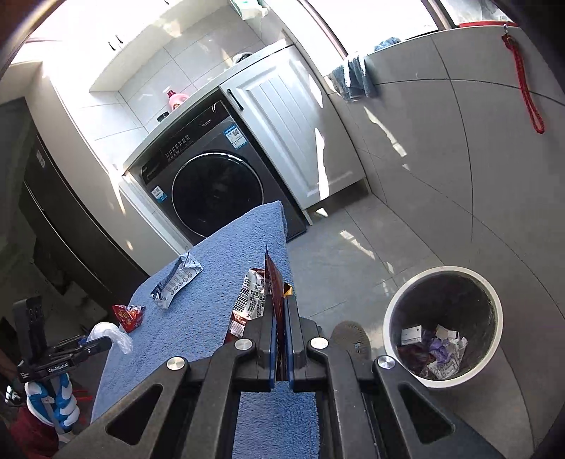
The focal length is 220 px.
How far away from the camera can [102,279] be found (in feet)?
4.33

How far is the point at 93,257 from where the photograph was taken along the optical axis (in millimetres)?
1195

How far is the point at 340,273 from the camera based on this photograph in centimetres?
87.7

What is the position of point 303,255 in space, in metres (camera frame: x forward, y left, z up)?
(1.091, -0.126, -0.050)

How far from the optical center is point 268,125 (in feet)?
2.96

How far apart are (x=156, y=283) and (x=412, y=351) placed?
0.72m

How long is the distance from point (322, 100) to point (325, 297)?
2.919ft

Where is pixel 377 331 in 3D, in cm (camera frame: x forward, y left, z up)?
(61.6, -32.1, -27.7)

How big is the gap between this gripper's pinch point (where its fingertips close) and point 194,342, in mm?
243

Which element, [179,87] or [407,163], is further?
[179,87]

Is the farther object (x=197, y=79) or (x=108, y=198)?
(x=197, y=79)

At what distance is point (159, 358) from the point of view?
1.026 feet

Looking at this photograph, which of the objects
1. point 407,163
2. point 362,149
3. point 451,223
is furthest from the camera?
point 362,149

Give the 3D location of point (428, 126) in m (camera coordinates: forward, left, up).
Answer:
(0.341, -0.331, 0.265)

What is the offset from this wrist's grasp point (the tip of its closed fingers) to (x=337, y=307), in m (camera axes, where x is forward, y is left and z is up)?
(0.642, -0.218, -0.192)

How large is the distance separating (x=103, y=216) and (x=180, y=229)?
1.708ft

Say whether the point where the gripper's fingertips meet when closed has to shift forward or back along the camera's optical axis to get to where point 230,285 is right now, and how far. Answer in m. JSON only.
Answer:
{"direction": "forward", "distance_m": 0.227}

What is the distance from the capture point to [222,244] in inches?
19.38

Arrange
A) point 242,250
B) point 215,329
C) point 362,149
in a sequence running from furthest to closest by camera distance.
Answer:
point 362,149 → point 242,250 → point 215,329

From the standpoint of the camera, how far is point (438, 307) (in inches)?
16.10

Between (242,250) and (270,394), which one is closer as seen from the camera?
(270,394)

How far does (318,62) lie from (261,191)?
0.69 meters

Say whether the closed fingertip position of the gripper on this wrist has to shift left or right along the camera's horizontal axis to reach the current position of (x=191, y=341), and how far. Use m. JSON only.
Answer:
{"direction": "left", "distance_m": 0.140}

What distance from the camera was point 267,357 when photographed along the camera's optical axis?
0.07 meters

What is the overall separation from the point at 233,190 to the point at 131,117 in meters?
1.19

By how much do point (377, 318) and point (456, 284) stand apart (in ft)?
1.14

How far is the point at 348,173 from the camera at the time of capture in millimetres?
1067
